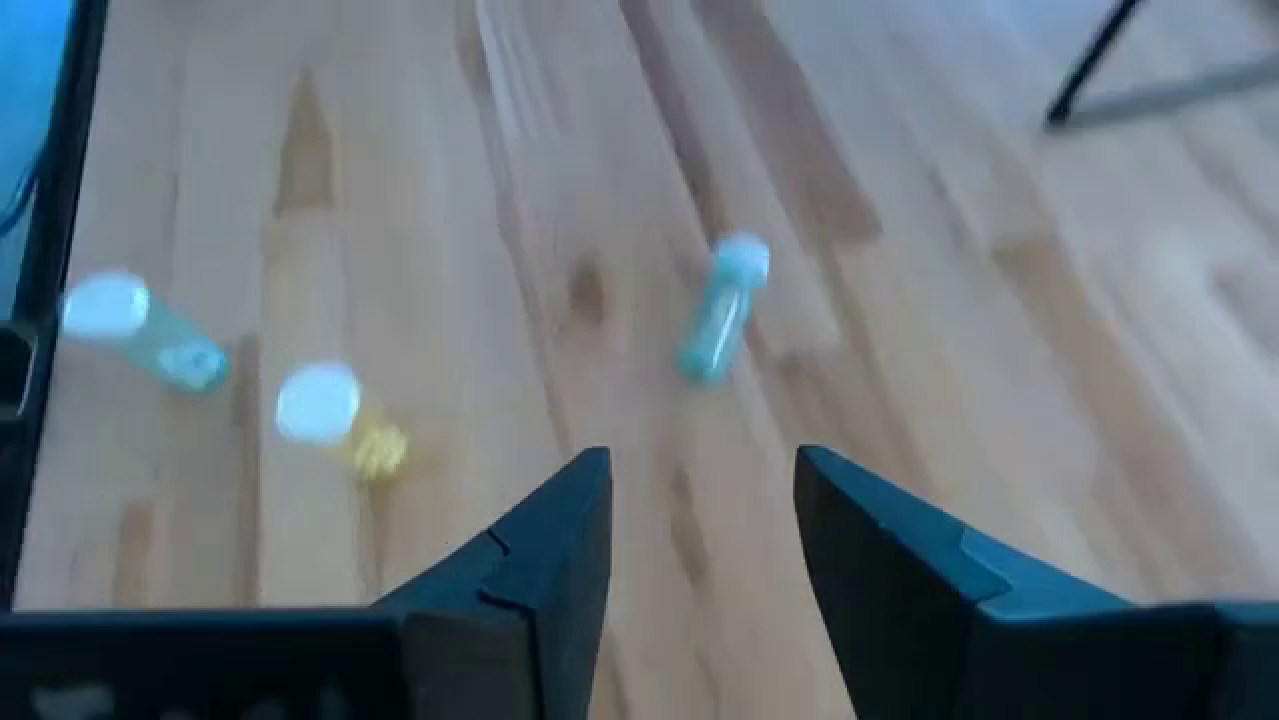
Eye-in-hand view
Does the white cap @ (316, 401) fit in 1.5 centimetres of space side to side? No
